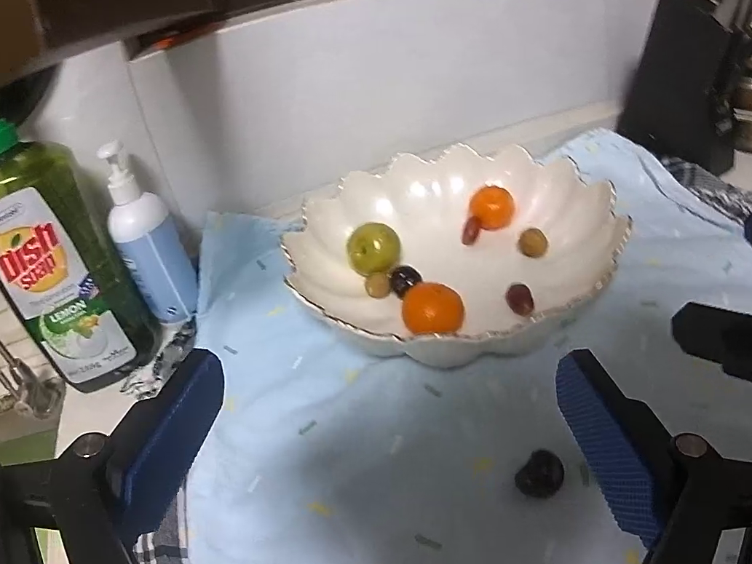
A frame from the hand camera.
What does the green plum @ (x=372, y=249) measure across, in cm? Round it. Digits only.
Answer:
5
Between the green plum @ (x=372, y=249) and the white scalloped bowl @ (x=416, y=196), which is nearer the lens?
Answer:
green plum
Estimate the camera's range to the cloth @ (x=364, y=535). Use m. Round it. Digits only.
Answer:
0.21
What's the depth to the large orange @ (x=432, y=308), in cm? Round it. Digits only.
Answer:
31
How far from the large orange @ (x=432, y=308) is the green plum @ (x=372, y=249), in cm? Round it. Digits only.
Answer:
9
